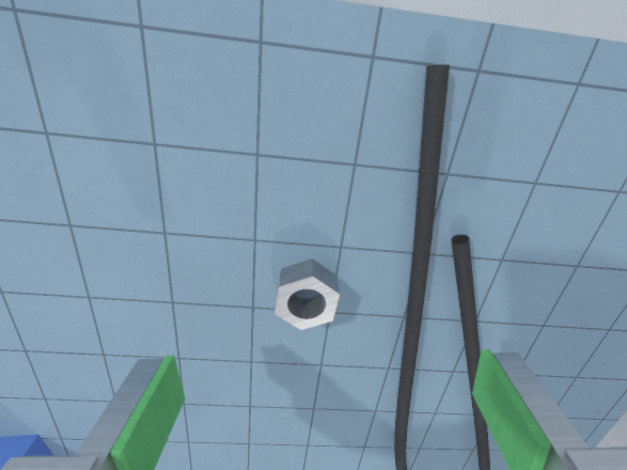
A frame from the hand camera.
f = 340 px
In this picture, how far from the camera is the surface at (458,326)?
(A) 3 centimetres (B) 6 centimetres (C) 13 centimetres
(C) 13 centimetres
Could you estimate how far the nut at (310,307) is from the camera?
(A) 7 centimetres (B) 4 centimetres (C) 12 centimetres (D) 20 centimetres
(C) 12 centimetres
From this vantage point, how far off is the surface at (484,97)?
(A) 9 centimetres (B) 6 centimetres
(A) 9 centimetres
